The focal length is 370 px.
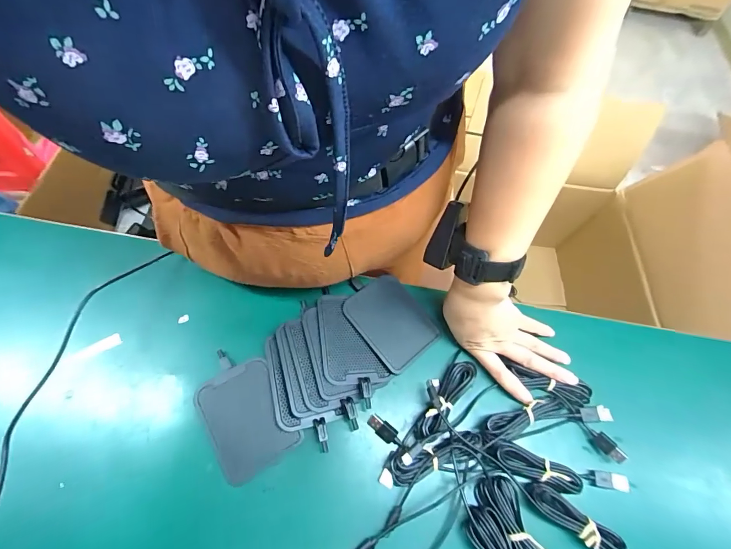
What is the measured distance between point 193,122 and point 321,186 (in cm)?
12.1

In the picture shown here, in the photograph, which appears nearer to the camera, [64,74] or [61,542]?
[64,74]

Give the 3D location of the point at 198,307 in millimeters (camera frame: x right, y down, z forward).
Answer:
(-196, 39, 433)

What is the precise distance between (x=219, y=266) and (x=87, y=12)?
0.269 m

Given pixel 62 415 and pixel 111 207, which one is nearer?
pixel 62 415

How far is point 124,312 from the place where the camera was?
412 mm

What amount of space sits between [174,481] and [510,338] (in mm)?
374

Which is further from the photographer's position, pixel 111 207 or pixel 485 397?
pixel 111 207

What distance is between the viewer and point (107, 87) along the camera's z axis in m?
0.131

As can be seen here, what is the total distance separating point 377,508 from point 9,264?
469 mm

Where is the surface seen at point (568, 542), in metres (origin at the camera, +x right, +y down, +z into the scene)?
(0.195, 0.258, 0.355)

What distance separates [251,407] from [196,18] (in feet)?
1.106

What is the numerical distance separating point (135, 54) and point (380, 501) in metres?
0.383

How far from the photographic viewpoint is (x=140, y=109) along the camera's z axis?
0.457 ft

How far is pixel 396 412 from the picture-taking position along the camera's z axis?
38.7 centimetres

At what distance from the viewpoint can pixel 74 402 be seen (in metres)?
0.372

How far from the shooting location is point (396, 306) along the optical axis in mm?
437

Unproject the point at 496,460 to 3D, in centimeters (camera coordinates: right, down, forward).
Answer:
(12.5, 17.8, 35.4)

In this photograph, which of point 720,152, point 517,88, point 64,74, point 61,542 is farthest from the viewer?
point 720,152

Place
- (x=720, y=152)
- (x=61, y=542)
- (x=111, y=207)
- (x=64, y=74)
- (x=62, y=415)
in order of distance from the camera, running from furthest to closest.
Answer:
1. (x=111, y=207)
2. (x=720, y=152)
3. (x=62, y=415)
4. (x=61, y=542)
5. (x=64, y=74)

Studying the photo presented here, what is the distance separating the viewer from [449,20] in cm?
14.8

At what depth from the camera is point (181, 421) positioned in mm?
394

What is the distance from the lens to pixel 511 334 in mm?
401
